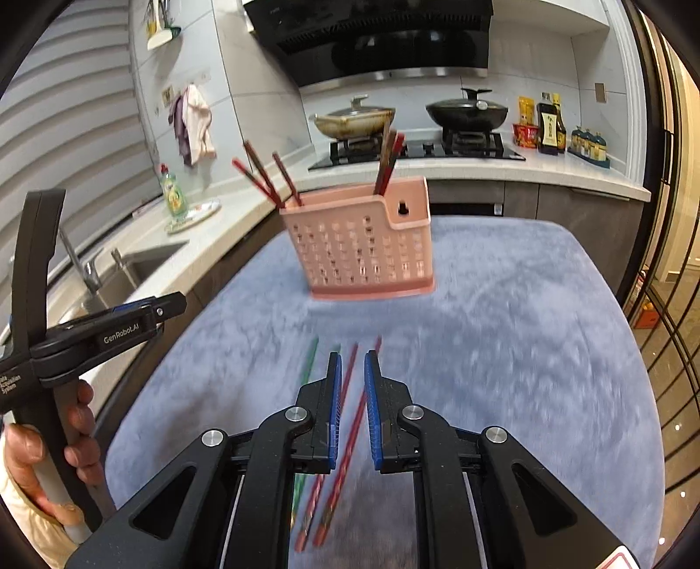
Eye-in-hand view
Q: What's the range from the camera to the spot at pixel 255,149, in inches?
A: 32.7 in
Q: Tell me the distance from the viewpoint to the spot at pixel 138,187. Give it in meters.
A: 0.809 m
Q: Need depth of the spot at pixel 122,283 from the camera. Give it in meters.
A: 0.624 m
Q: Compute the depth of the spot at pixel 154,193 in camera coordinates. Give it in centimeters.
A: 90.1 cm
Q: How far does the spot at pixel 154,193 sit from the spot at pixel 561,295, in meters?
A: 1.386 m
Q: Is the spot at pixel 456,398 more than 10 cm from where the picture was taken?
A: yes
